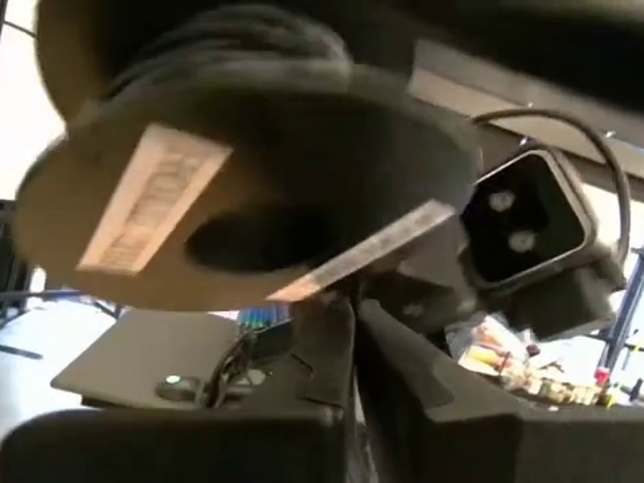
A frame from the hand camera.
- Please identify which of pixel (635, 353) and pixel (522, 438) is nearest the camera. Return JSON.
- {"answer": "pixel (522, 438)"}
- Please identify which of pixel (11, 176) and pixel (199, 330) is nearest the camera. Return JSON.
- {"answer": "pixel (199, 330)"}
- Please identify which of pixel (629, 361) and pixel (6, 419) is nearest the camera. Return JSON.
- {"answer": "pixel (6, 419)"}
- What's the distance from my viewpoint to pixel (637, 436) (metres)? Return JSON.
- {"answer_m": 0.04}
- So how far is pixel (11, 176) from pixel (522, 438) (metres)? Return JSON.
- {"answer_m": 2.85}
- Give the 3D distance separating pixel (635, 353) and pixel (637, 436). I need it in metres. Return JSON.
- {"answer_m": 4.86}
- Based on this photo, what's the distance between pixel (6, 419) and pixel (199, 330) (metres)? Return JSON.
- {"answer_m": 1.43}
